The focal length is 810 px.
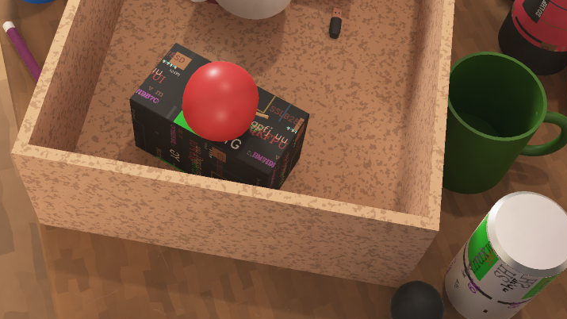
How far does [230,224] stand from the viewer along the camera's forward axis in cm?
60.9

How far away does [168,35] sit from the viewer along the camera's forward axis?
76.4 centimetres

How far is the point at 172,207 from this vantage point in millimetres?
599

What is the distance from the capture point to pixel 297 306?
0.654 metres

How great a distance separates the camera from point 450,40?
645mm

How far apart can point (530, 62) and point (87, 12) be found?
1.355 ft

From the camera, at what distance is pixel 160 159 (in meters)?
0.699

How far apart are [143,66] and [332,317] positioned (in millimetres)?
286

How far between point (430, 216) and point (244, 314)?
0.579 ft

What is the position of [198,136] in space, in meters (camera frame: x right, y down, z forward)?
(-0.065, -0.017, 0.629)

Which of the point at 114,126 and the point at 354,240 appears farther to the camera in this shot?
the point at 114,126

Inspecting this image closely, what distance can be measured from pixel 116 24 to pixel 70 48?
0.143m

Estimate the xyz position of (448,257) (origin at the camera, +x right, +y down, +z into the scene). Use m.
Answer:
(0.140, 0.083, 0.686)

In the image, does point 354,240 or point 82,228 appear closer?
point 354,240

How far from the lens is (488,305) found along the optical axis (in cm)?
61.8

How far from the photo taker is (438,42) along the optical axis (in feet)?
2.140

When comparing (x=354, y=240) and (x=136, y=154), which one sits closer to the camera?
(x=354, y=240)
